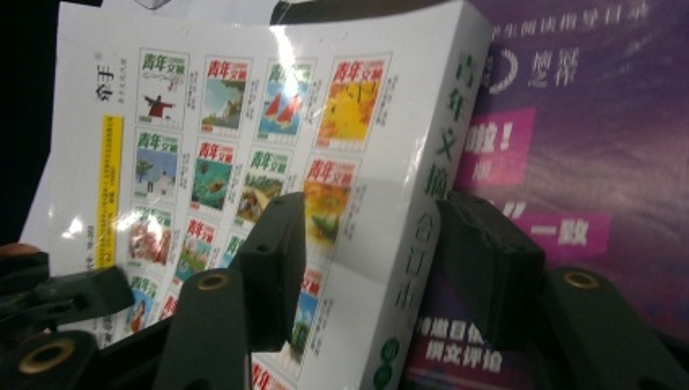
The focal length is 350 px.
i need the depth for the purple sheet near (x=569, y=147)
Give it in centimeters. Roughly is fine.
10 centimeters
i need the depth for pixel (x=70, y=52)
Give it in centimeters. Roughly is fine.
19 centimeters
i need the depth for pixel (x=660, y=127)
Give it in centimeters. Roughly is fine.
8 centimeters
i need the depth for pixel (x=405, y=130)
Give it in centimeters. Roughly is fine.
11 centimeters
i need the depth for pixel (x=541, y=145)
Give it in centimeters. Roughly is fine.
10 centimeters
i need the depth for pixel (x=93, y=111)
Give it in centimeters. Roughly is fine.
19 centimeters
